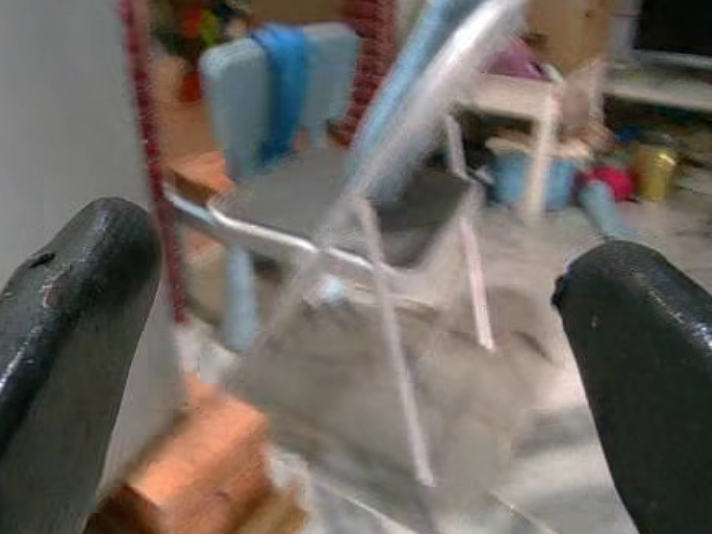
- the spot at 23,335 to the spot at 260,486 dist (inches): 38.8
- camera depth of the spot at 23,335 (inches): 2.6
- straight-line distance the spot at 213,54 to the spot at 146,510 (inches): 27.8
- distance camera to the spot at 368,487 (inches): 43.4
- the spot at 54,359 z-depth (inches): 2.6
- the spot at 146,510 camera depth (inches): 33.7
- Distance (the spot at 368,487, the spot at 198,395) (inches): 12.9
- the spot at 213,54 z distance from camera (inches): 42.1
